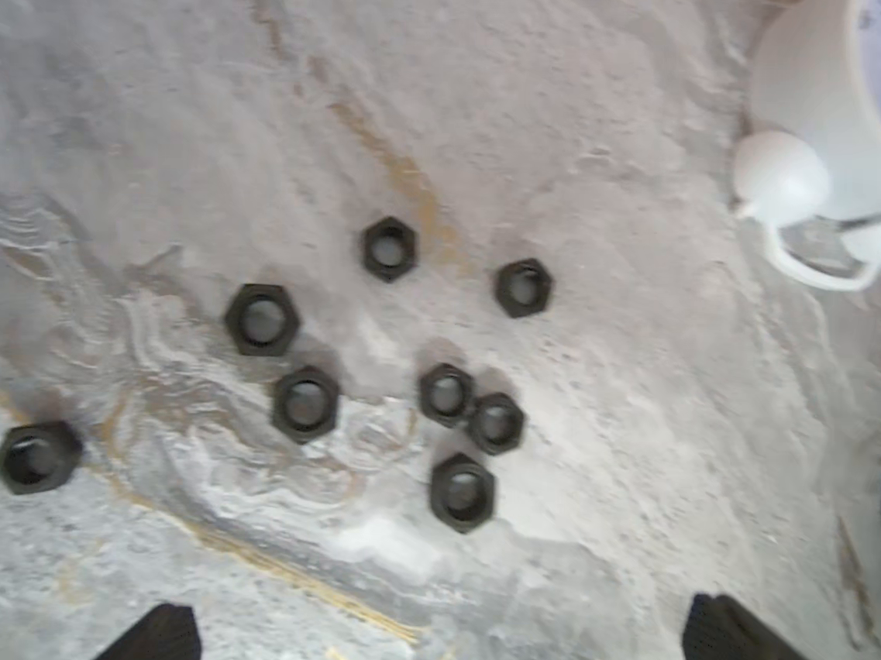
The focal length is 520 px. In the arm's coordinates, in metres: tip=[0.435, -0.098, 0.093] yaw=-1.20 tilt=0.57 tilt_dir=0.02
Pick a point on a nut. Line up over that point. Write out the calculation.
Nut: at (262, 319)
Where the gripper would land: (392, 502)
Offset right in the image ~ -0.041 m
Offset up in the image ~ 0.056 m
Image right, in the arm's axes = (cos(yaw), sin(yaw)) = (cos(-1.20), sin(-1.20)) = (0.362, -0.932)
Image up, in the arm's axes = (-sin(yaw), cos(yaw)) = (0.932, 0.362)
Move = offset right * image right + offset up * image up = -0.041 * (0.362, -0.932) + 0.056 * (0.932, 0.362) = (0.037, 0.058) m
Target = tip + move = (0.435, -0.098) + (0.037, 0.058) = (0.472, -0.040) m
Distance to move = sqrt(0.037**2 + 0.058**2) = 0.069 m
Lined up before the move (within 0.02 m)? 0.069 >= 0.02, so no
